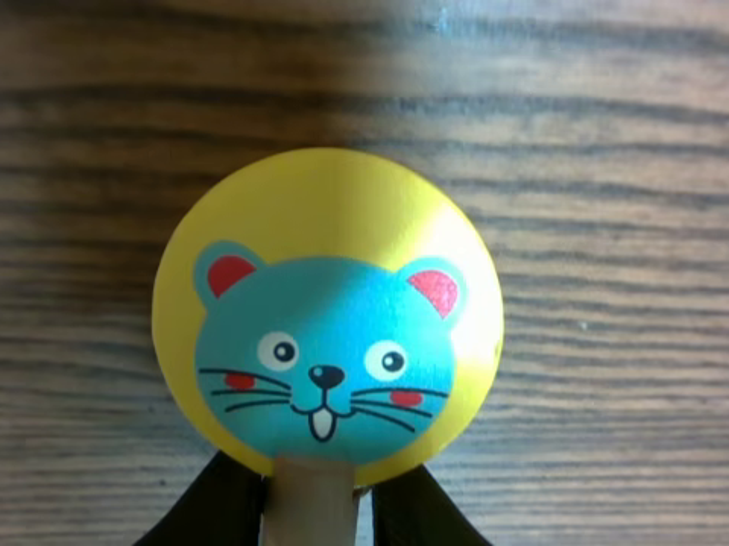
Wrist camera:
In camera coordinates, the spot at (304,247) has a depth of 0.063 m.
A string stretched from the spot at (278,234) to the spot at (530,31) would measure 0.044 m.
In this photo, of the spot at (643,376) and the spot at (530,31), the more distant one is the spot at (643,376).
